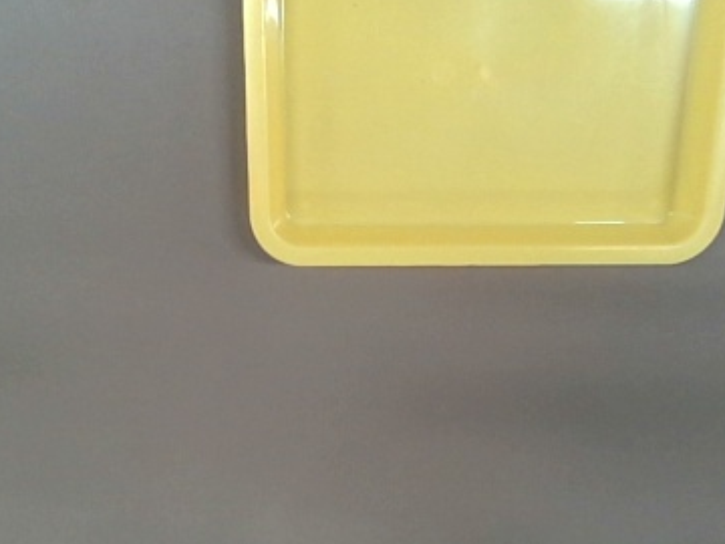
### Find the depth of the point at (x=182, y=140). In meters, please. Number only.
0.561

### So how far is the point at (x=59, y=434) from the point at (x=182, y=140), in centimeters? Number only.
25.8

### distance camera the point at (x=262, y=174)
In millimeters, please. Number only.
549

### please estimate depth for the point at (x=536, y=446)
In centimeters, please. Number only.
62.6

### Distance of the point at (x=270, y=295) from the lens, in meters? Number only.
0.590

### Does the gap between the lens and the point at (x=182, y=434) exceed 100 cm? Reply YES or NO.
NO

